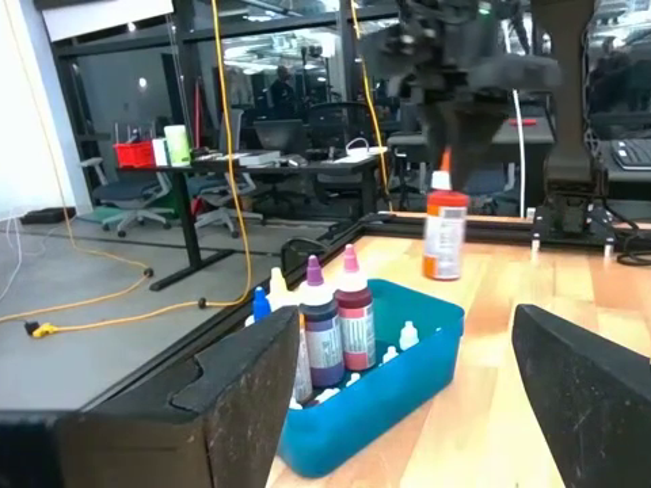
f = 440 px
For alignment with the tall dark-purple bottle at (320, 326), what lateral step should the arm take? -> 4.9 centimetres to the left
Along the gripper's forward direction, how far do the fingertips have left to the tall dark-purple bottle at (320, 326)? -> ~19.3 centimetres
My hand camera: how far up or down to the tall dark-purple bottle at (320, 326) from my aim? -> 11.1 centimetres down
